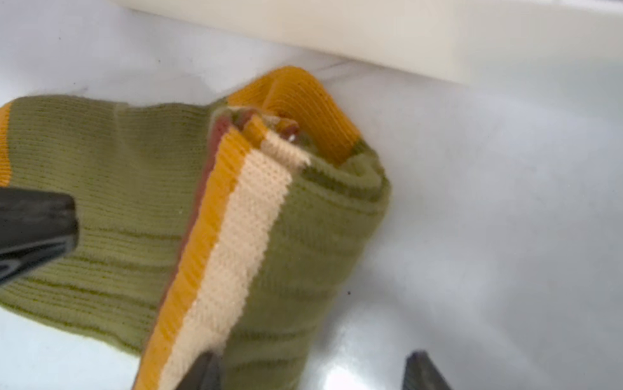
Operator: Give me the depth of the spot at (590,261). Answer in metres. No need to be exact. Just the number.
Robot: 0.11
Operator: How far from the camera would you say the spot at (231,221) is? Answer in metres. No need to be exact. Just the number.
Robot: 0.09
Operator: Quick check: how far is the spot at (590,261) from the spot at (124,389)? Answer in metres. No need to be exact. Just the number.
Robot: 0.16
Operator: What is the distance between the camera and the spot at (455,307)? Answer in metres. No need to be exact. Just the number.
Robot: 0.13
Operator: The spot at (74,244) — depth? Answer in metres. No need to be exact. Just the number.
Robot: 0.11
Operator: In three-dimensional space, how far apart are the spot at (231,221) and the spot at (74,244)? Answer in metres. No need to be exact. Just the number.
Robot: 0.04
